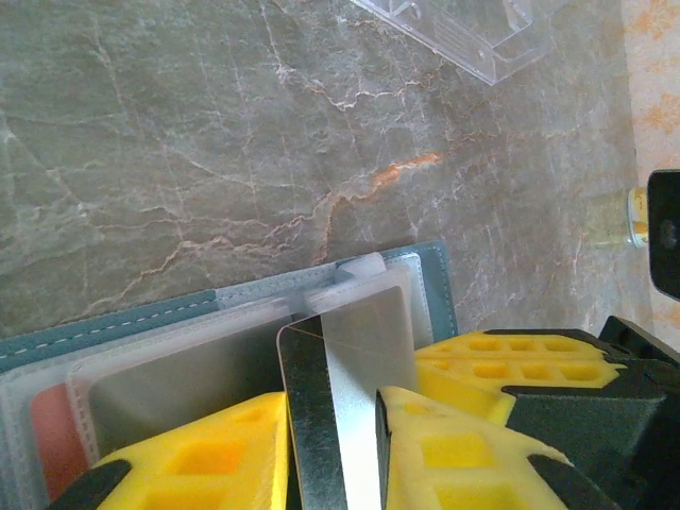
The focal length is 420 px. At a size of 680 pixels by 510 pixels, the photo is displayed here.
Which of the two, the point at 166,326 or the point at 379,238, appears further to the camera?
the point at 379,238

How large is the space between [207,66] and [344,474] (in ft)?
0.358

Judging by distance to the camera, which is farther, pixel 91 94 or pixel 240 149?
pixel 240 149

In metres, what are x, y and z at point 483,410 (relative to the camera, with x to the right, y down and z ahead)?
(0.041, 0.042, 0.114)

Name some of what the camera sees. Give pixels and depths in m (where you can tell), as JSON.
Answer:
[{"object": "silvery credit card", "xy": [338, 372], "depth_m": 0.104}, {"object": "grey table", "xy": [159, 128], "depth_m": 0.097}, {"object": "open card holder", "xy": [430, 287], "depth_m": 0.174}, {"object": "clear tray", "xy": [457, 32]}]

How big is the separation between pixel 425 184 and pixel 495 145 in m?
0.082

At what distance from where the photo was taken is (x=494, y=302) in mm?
216

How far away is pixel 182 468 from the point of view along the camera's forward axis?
66 millimetres

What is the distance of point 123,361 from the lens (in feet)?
0.287

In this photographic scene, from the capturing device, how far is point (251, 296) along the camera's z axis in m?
0.111

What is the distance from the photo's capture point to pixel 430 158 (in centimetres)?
18.2

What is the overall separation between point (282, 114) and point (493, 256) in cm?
14.4

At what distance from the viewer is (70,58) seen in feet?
0.278

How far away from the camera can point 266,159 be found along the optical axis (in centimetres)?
11.8

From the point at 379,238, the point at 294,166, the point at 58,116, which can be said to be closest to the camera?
the point at 58,116

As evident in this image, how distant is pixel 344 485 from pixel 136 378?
0.056m

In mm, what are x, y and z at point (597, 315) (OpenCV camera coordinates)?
(229, 51, 361)

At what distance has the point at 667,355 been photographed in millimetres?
136
